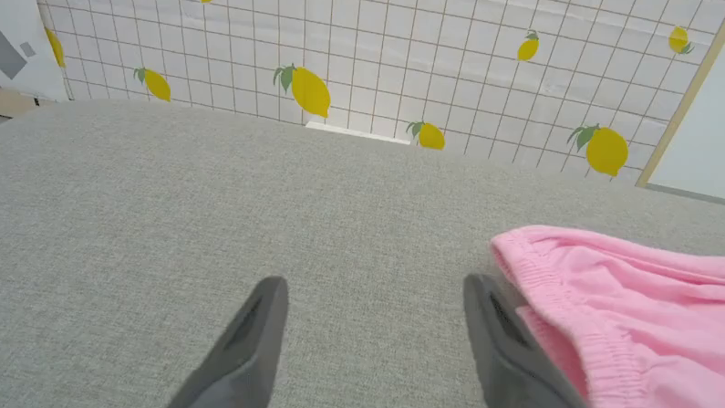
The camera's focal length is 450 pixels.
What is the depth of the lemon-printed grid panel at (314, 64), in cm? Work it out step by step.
Physical size ≈ 111.5 cm
Endpoints: (67, 64), (702, 64)
Size in the image = 702 - 67 = 635 px
Depth = focal length × physical size / size in the image = 450 × 111.5 / 635 = 79.0 cm
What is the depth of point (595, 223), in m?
0.310
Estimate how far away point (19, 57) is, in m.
0.875
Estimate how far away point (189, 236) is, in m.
0.253
